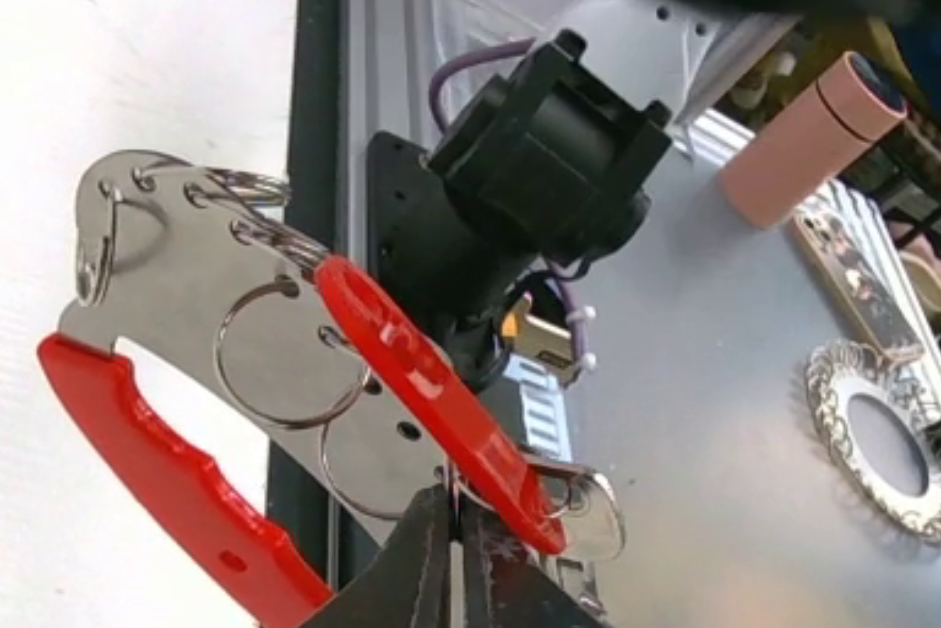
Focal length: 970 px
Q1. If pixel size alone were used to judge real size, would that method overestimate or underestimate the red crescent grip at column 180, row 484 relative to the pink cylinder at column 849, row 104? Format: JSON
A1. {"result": "overestimate"}

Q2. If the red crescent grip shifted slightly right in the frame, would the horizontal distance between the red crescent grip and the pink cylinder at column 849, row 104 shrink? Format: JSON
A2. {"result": "yes"}

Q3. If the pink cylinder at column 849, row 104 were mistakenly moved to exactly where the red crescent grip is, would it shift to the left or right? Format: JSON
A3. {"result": "left"}

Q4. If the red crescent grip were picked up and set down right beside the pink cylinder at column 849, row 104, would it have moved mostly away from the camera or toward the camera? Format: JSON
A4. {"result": "away from the camera"}

